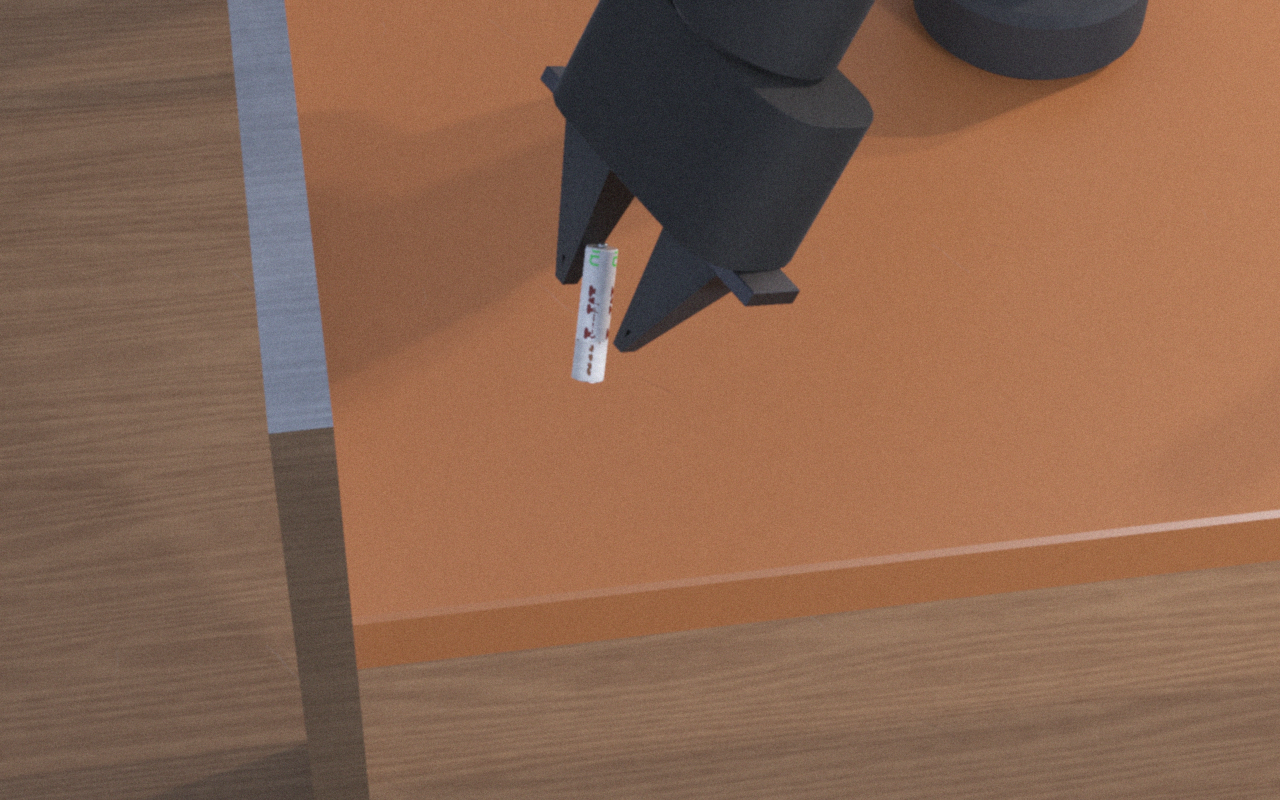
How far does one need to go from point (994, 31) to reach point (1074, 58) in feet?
0.117

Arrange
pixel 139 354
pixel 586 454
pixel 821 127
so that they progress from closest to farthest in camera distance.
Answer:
1. pixel 821 127
2. pixel 586 454
3. pixel 139 354

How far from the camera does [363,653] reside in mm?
943

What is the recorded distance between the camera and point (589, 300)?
2.874 feet

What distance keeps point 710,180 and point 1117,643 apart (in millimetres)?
1214

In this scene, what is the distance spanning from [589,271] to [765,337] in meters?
0.159

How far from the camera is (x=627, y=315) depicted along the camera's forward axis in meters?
0.864

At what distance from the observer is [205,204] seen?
2225 mm

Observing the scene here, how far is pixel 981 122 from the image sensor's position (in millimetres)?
1099

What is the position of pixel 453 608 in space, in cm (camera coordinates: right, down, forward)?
(-6.4, 7.2, 93.4)

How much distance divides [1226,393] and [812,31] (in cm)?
28.9

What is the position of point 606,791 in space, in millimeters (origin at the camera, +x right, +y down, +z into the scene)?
(-23, 269, 1861)

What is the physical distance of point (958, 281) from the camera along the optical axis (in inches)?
40.95

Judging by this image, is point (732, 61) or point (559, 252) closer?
point (732, 61)

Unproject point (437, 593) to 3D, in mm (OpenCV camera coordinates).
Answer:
(-70, 67, 937)

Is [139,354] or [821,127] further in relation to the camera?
[139,354]

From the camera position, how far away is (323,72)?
1110mm

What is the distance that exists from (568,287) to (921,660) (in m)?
0.962

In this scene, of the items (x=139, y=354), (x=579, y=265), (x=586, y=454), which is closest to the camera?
(x=579, y=265)

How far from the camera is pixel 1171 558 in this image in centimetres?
97.8

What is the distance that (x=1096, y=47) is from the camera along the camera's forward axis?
3.624 ft

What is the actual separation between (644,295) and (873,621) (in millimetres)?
1134
